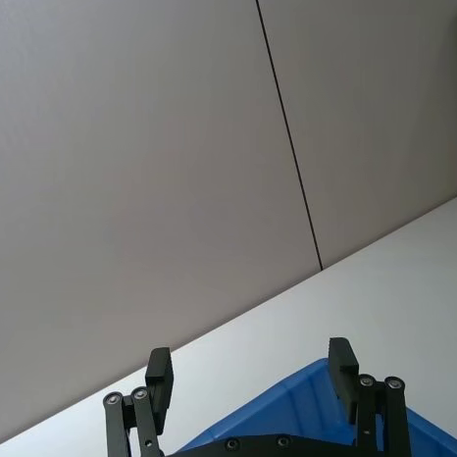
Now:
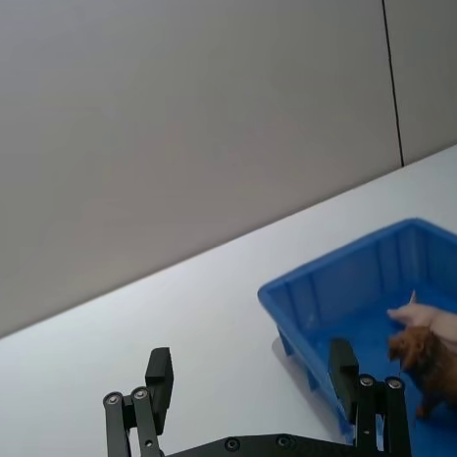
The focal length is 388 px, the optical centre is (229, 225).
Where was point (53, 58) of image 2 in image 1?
out of view
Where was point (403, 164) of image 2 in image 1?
[322, 267]
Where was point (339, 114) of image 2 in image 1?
[253, 224]
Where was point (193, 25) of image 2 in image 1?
[93, 147]
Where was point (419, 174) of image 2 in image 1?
[337, 279]
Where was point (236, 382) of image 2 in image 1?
out of view
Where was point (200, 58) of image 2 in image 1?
[102, 178]
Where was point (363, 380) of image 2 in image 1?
on the gripper
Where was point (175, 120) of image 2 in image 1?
[74, 243]
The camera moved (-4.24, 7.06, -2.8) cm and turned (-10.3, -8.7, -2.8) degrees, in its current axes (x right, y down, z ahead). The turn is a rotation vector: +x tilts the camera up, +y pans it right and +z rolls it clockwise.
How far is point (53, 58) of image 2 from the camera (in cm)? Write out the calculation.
In image 1: out of view, so can't triangulate
Depth ~ 46.5 cm
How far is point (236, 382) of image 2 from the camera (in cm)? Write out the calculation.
In image 1: out of view, so can't triangulate
Depth ~ 35.4 cm
